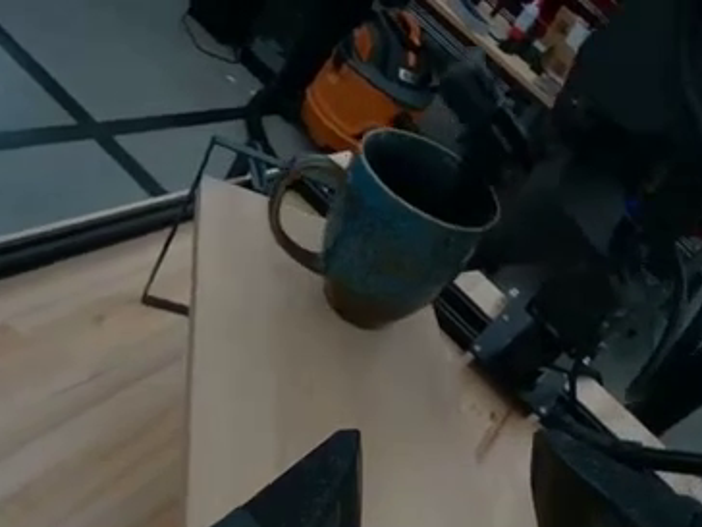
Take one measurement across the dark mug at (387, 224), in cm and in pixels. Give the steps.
True span ≈ 11.3 cm
Endpoints: (320, 157), (449, 285)
Span in pixels = √((449 - 320)² + (285 - 157)²) = 182 px
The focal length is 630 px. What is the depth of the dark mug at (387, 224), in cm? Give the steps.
Distance = focal length × true span / span in pixels = 630 × 11.3 / 182 = 39.1 cm
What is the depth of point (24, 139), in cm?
179.9
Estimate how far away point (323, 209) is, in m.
0.785
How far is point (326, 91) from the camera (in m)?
2.552
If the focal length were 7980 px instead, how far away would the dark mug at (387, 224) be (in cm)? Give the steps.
Distance = focal length × true span / span in pixels = 7980 × 11.3 / 182 = 495.5 cm
